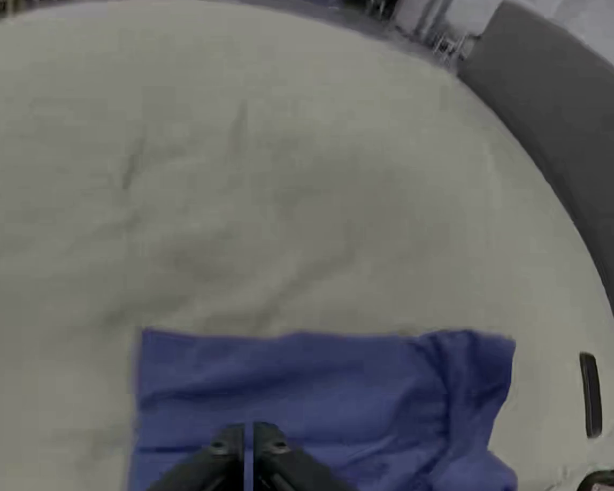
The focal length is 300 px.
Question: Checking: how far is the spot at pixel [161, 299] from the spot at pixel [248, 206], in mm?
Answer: about 122 mm

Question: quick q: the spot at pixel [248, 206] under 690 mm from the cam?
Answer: yep

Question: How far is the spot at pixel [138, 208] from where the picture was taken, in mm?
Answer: about 242 mm

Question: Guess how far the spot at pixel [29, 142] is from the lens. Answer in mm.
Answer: about 248 mm

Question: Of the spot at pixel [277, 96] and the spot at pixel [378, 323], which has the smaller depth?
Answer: the spot at pixel [378, 323]

